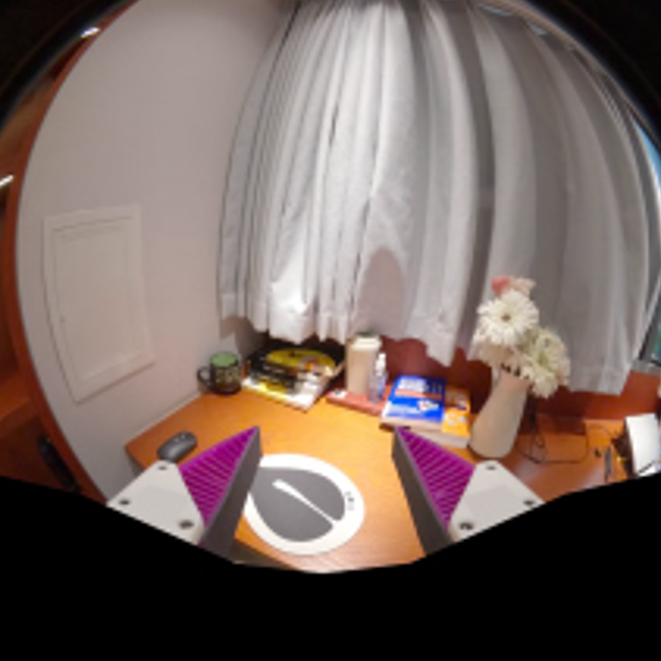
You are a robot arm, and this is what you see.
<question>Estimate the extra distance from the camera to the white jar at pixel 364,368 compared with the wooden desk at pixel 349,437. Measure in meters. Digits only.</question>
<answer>0.097</answer>
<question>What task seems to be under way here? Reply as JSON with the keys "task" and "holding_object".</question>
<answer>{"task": "unclear, possibly about to handle something on the desk", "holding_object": false}</answer>
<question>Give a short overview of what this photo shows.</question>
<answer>A gripper with two purple-lined fingers reaches over a wooden surface in front of a pale curtain. Various items are arranged along the back, including a mug, books, bottles and a vase of flowers. A round black and white mat lies nearer the camera.</answer>
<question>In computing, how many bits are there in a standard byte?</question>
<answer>Eight</answer>
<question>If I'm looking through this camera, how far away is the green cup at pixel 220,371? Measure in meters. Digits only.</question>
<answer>0.681</answer>
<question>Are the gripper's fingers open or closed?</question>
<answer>Open</answer>
